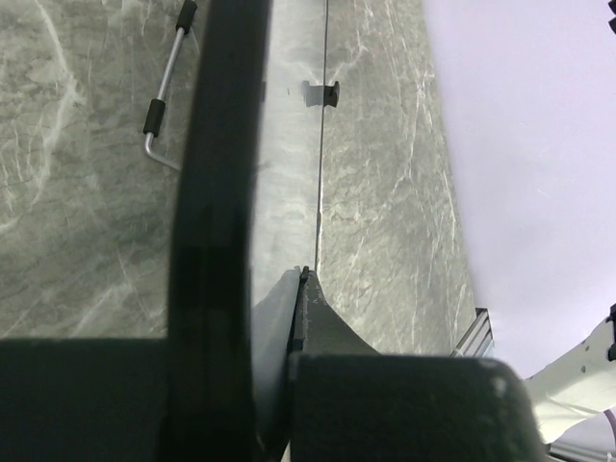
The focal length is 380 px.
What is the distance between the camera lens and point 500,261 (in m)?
0.760

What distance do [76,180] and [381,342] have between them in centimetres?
39.4

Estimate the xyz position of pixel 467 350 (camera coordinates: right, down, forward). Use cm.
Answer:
(30.4, 22.2, 70.8)

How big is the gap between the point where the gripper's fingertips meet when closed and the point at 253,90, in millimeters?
98

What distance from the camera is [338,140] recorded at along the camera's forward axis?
1.483ft

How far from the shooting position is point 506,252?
747 millimetres

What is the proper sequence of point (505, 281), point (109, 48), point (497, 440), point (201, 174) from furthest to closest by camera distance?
point (505, 281)
point (109, 48)
point (201, 174)
point (497, 440)

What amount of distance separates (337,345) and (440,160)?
0.669 metres

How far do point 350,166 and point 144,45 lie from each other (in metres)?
0.264

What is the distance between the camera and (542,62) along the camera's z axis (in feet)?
2.050

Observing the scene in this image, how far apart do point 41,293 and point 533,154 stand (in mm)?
742

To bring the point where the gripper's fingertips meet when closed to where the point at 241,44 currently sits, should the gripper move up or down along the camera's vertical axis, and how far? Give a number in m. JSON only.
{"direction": "up", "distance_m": 0.049}

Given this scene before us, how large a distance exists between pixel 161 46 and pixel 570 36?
0.637 meters

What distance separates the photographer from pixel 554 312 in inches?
28.50

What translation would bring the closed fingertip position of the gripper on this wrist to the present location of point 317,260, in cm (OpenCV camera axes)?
(1.7, 1.1, 25.7)

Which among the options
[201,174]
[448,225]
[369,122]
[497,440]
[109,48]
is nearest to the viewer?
[497,440]

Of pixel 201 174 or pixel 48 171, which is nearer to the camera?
pixel 201 174

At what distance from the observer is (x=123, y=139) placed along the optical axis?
262 mm

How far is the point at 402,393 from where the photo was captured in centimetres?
3.2

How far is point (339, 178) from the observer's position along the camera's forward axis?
0.448 meters

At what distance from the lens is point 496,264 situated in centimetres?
76.7

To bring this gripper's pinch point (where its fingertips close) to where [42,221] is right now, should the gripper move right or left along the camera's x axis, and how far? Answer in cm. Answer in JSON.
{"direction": "left", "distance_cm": 15.2}

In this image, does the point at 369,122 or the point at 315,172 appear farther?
the point at 369,122

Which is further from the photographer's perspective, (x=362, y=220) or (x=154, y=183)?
(x=362, y=220)

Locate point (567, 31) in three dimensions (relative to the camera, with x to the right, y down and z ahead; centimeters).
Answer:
(41.5, -32.2, 59.4)

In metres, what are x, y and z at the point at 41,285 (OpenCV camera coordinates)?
(-0.157, 0.031, 0.220)

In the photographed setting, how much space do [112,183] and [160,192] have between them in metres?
0.035
